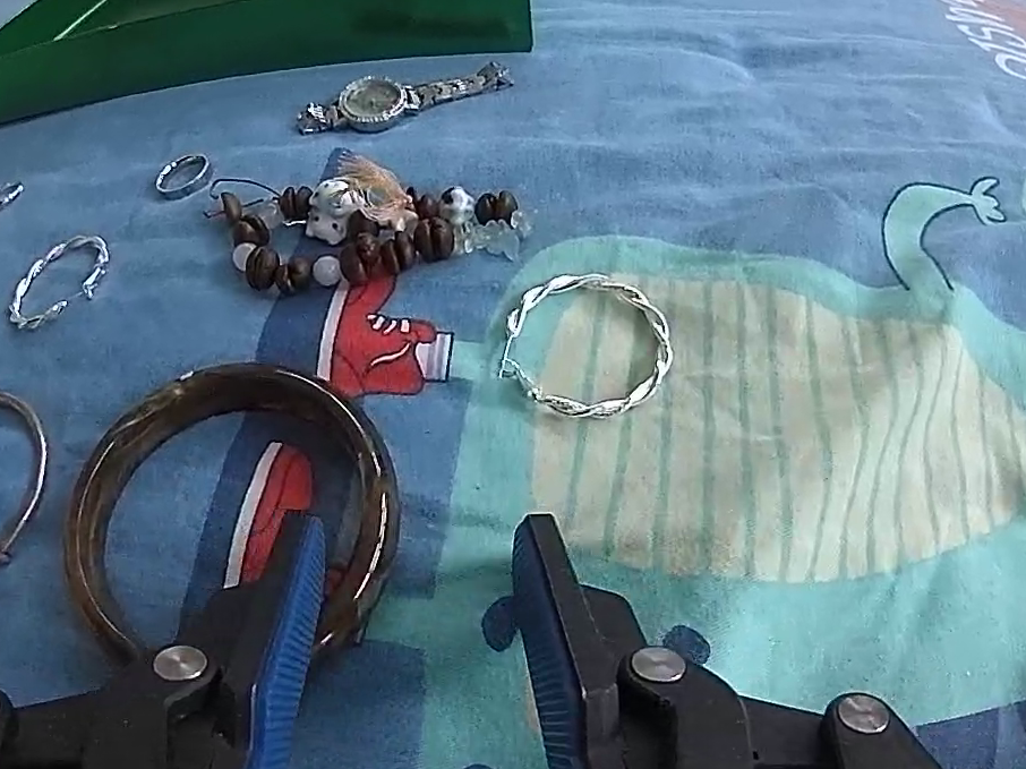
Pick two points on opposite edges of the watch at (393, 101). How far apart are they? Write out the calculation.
Actual span ≈ 6.6 cm
Edge pixels: (301, 111), (489, 91)
Apparent span = √((489 − 301)² + (111 − 91)²) = 189 px
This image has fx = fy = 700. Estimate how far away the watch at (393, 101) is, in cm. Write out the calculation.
Distance from the camera = focal length × actual span ÷ apparent span = 700 × 6.6 ÷ 189 = 24.4 cm
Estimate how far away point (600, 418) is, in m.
0.146
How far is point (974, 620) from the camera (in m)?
0.099
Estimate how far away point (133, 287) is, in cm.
19.4
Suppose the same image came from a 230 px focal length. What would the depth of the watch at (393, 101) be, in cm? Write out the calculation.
Distance from the camera = focal length × actual span ÷ apparent span = 230 × 6.6 ÷ 189 = 8.0 cm
